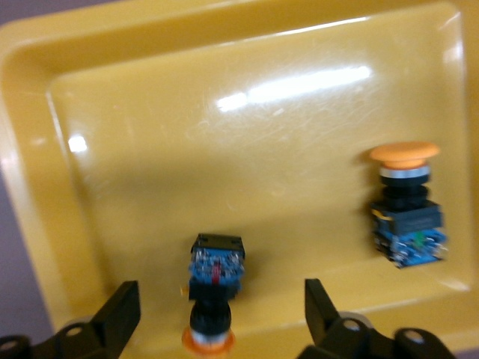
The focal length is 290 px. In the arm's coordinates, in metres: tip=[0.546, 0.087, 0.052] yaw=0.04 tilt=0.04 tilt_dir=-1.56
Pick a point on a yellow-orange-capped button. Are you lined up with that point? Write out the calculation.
Yellow-orange-capped button: at (400, 156)
Spot straight below the gripper: (224, 268)
Gap right in the image ≈ 0.111 m
Gap up in the image ≈ 0.071 m
Image right, in the arm's axes = (cos(yaw), sin(yaw)) = (cos(0.04), sin(0.04)) = (0.999, 0.040)
Image up, in the arm's axes = (-sin(yaw), cos(yaw)) = (-0.040, 0.999)
Move = gap right × image right + gap up × image up = 0.111 × (0.999, 0.040) + 0.071 × (-0.040, 0.999) = (0.108, 0.075) m
Goal = tip + move = (0.546, 0.087) + (0.108, 0.075) = (0.654, 0.162) m
Length of the move = √(0.108² + 0.075²) = 0.131 m
Lined up (within 0.02 m)? 0.131 ≥ 0.02, so no
